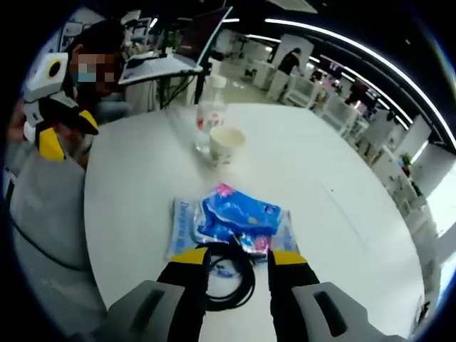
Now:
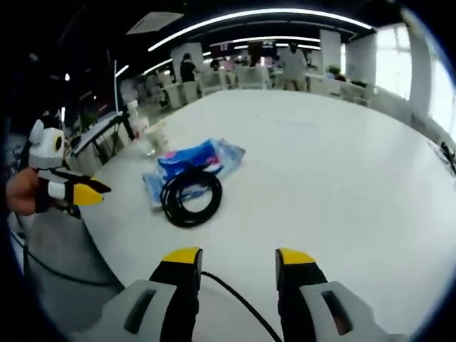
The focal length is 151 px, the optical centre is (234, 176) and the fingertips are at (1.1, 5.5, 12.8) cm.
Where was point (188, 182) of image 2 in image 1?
[222, 254]
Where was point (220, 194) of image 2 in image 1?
[247, 291]
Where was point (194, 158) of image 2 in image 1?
[244, 230]
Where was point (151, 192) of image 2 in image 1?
[175, 234]
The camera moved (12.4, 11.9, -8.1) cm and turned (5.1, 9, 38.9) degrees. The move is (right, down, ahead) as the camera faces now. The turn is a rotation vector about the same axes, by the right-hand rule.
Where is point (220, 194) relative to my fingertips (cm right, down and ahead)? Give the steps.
Match in image 1: (247, 291)
Lens distortion: too large to triangulate
Depth by eye ~ 24.4 cm
Right of the camera = (x - centre x) * depth / focal length = (220 - 234) * 24.4 / 151 = -2.3 cm
Down from the camera = (y - centre y) * depth / focal length = (194 - 176) * 24.4 / 151 = 2.9 cm
Offset = (right, down, depth) - fingertips = (-2.3, 2.9, 24.4) - (1.1, 5.5, 12.8) = (-3.4, -2.6, 11.6) cm
If I closed now, would that point be between the fingertips? no
